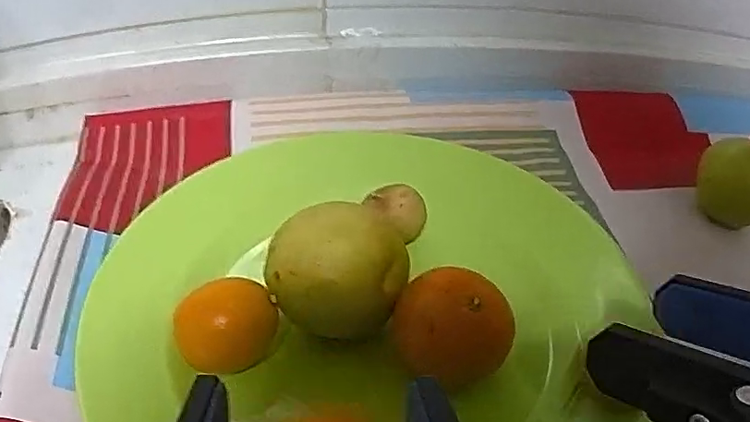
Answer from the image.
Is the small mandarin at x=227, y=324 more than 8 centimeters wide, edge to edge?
No.

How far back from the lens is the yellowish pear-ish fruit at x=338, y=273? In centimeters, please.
18.6 centimeters.

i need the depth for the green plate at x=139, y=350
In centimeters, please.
19.6 centimeters.

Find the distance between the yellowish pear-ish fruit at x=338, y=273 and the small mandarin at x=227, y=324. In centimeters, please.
4.0 centimeters.

